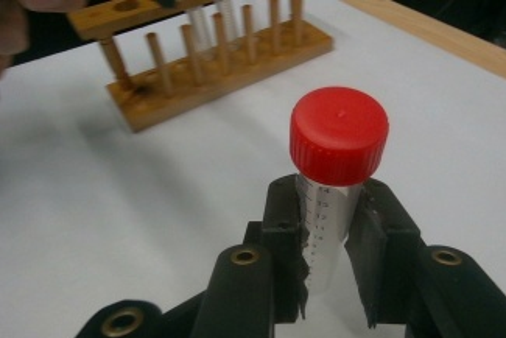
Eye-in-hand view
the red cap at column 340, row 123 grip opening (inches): 0.7
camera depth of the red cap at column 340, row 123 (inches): 2.6
